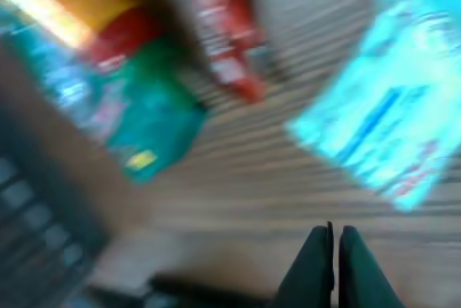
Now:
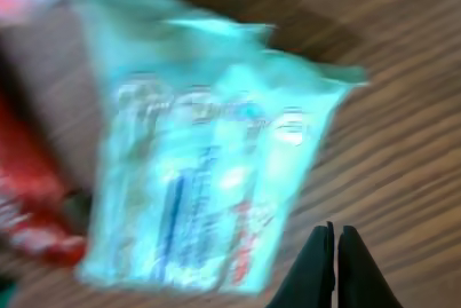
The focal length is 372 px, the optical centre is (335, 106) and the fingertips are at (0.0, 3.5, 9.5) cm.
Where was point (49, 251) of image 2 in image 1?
[235, 84]
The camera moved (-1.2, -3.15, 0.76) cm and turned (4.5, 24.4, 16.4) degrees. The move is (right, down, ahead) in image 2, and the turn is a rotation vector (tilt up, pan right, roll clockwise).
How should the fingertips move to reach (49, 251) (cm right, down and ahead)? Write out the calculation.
Match in image 1: (235, 84)
Lens distortion: small
With the camera's turn undone = (235, 84) rotated by (-4.5, -24.4, -16.4) degrees = (33, 175)
Parallax in y = 175 − 251 = -76 px
Pixels from centre = 175 − 106 = 69 px
Depth = (focal length × move down − pixels from centre × move ahead) ÷ parallax = (372 × (-3.15) − 69 × 0.76) ÷ (-76) = (-1171.8 − 52.44) ÷ (-76) = -1224.24 ÷ (-76) = 16.1 cm
Right of the camera ≈ -12.5 cm
Down from the camera ≈ 6.4 cm
From the fingertips = (right, down, depth) − fingertips = (-12.5, 6.4, 16.1) − (0.0, 3.5, 9.5) = (-12.5, 2.9, 6.6) cm
Between the fingers? no
